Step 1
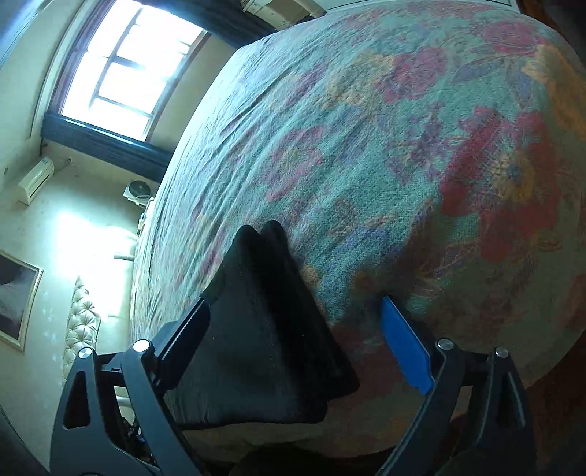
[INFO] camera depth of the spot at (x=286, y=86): 25.1 cm.
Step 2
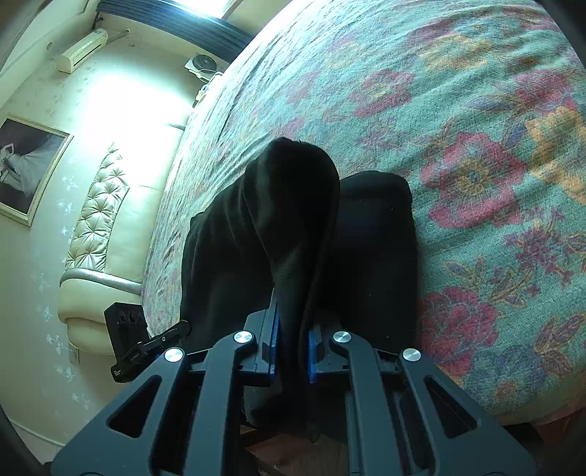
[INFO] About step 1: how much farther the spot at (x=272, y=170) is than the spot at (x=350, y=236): 8.6 cm.
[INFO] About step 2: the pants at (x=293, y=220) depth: 10.3 cm.
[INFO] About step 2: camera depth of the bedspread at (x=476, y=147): 11.4 cm.
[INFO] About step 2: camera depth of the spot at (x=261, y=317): 9.3 cm.
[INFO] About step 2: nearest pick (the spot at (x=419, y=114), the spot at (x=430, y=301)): The spot at (x=430, y=301).
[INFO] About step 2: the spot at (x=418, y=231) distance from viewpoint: 14.2 cm.
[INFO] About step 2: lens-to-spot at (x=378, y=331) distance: 11.1 cm.
